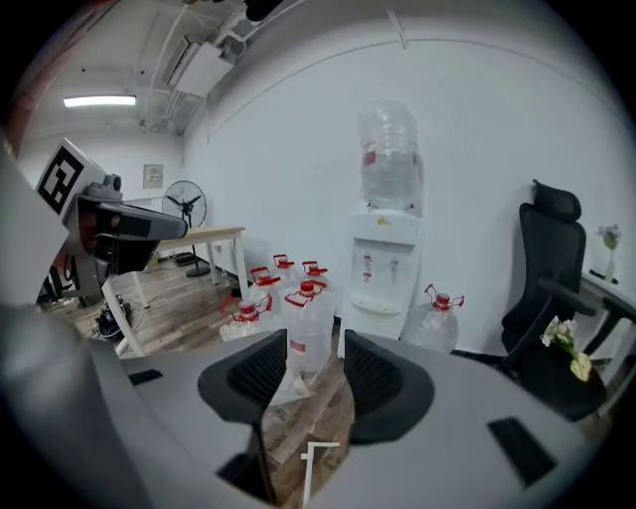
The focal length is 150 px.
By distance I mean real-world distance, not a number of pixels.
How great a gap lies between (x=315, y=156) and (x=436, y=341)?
119.6 cm

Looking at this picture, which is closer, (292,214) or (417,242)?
(417,242)

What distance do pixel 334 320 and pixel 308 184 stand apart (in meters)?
0.990

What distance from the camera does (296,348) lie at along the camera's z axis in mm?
635

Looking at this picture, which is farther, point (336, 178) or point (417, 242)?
point (336, 178)

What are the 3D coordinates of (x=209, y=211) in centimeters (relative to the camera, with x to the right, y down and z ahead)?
(-154.9, -65.3, 181.0)

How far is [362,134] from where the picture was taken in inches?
21.07

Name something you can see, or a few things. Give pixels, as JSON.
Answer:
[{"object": "water dispenser", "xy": [383, 267]}]

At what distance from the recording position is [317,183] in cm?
89.9

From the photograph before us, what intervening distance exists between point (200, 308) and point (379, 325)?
1.476 m

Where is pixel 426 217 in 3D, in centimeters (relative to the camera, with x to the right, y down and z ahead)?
(54.0, -19.8, 63.5)

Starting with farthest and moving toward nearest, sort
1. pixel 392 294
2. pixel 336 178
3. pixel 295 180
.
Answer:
pixel 295 180, pixel 336 178, pixel 392 294

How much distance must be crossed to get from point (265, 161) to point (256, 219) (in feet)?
1.656

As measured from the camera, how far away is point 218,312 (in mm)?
1125

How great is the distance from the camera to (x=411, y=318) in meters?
0.610

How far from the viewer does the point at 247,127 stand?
43.80 inches

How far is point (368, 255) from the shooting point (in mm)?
589

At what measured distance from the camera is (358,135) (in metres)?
0.697
